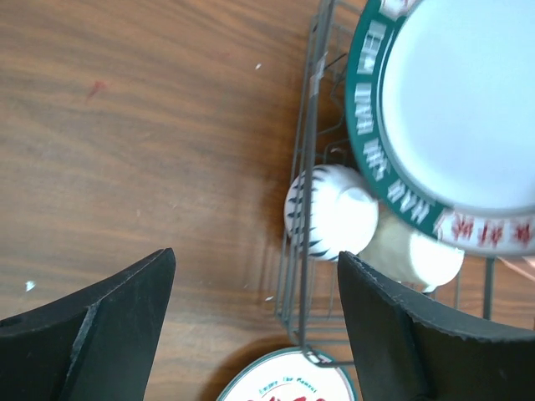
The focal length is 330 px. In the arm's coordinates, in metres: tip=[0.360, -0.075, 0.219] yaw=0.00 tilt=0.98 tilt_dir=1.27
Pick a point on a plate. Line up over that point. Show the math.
Plate: at (440, 83)
Spot straight below the gripper: (181, 239)
Gap right in the picture ≈ 0.138 m
Gap up in the picture ≈ 0.111 m
Picture right, in the arm's axes = (cos(yaw), sin(yaw)) = (cos(0.00), sin(0.00)) = (1.000, 0.000)
Picture up, in the arm's axes = (-sin(yaw), cos(yaw)) = (0.000, 1.000)
Move = gap right * picture right + gap up * picture up = 0.138 * (1.000, 0.000) + 0.111 * (0.000, 1.000) = (0.138, 0.111) m
Goal = tip + move = (0.360, -0.075) + (0.138, 0.111) = (0.498, 0.036) m
Distance to move = sqrt(0.138^2 + 0.111^2) = 0.177 m
Lined up already (within 0.02 m)? 0.177 >= 0.02, so no
